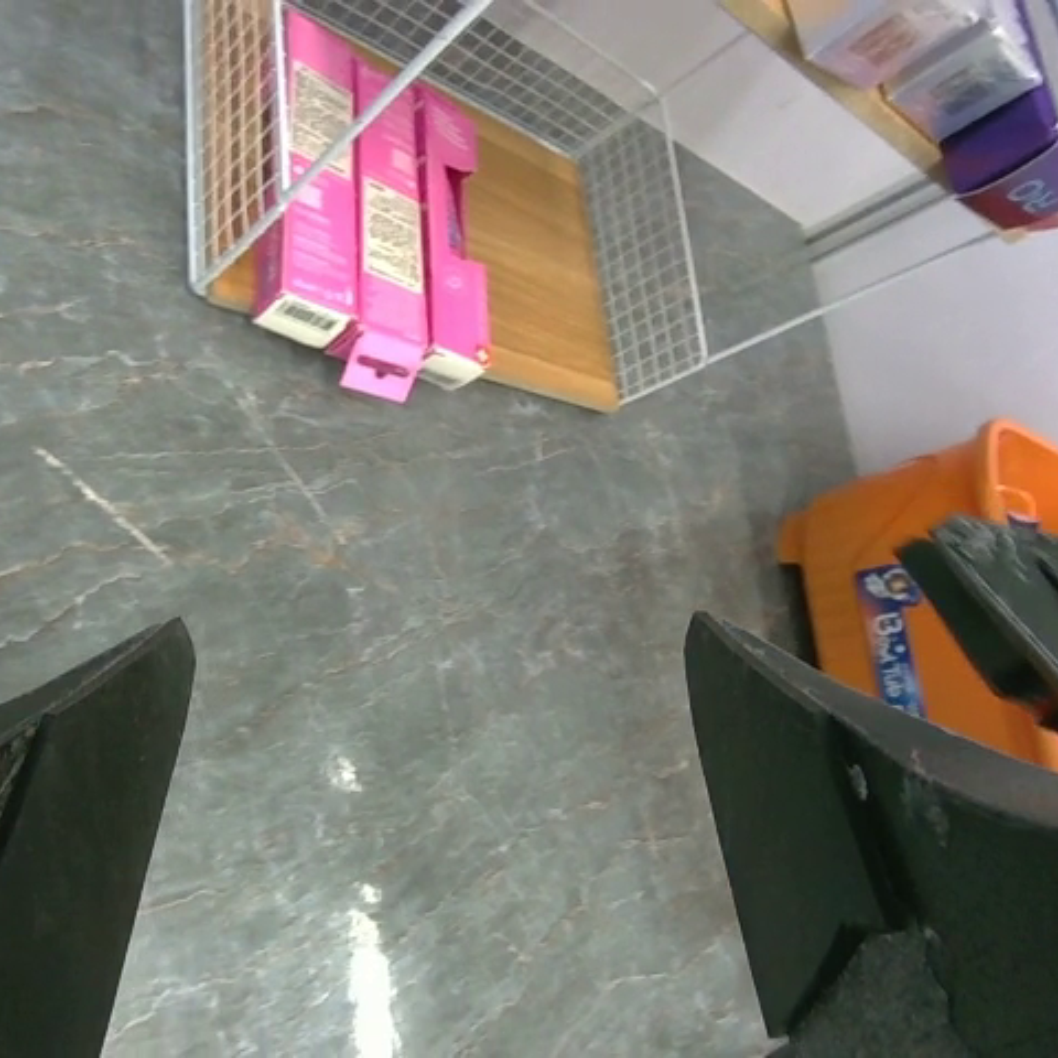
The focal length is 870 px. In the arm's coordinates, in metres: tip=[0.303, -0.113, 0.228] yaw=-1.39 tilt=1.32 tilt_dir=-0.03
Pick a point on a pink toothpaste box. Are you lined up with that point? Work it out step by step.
Pink toothpaste box: pixel (461, 340)
Where the gripper would land if it went straight down: (56, 756)
Offset right in the picture: about 0.150 m
Offset up in the picture: about 0.207 m
Picture right, in the arm's axes = (cos(yaw), sin(yaw)) = (cos(-1.39), sin(-1.39)) = (0.180, -0.984)
Picture up, in the arm's axes = (-sin(yaw), cos(yaw)) = (0.984, 0.180)
Move = offset right * picture right + offset up * picture up = 0.150 * (0.180, -0.984) + 0.207 * (0.984, 0.180) = (0.231, -0.110) m
Target = tip + move = (0.303, -0.113) + (0.231, -0.110) = (0.534, -0.223) m
Length of the move = sqrt(0.231^2 + (-0.110)^2) = 0.256 m
Lined up (within 0.02 m)? 0.256 >= 0.02, so no
